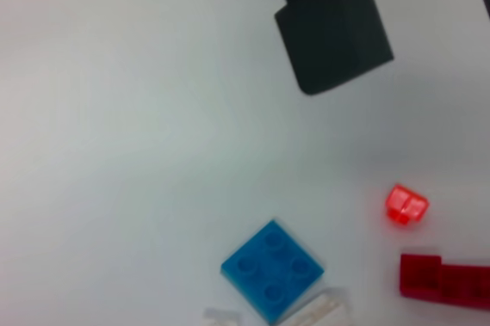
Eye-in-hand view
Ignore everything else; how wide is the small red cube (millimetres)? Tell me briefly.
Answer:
17 mm wide.
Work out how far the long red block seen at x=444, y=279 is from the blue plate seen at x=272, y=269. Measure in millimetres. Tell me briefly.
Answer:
Around 70 mm, point to point.
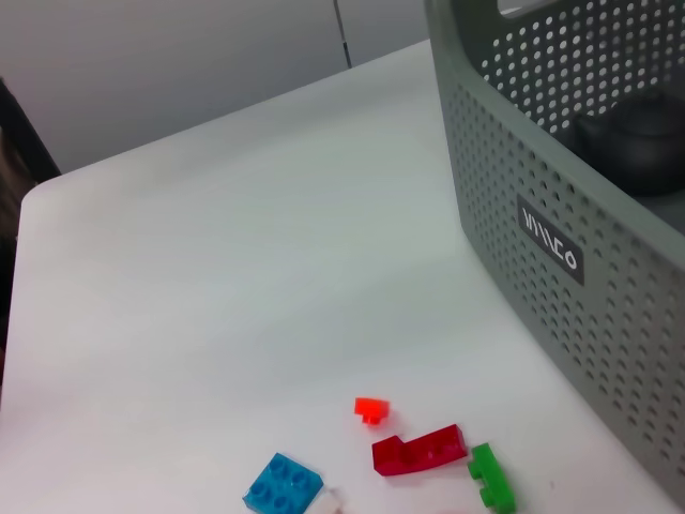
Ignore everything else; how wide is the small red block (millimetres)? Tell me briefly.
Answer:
21 mm wide.
